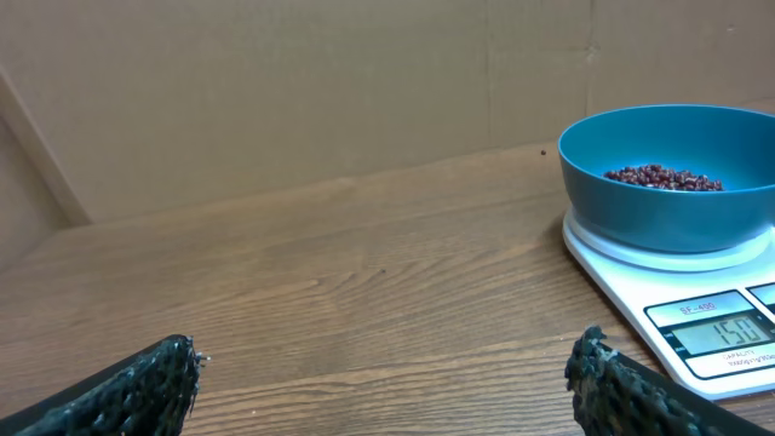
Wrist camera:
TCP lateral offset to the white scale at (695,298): right: 21.3 centimetres
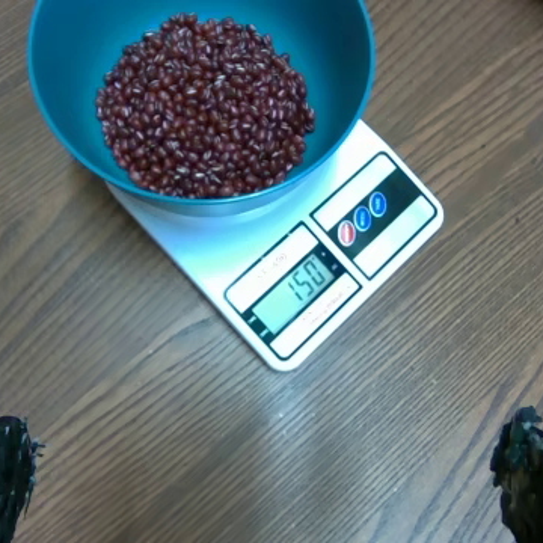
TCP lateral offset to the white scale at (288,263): right: 1.0 centimetres
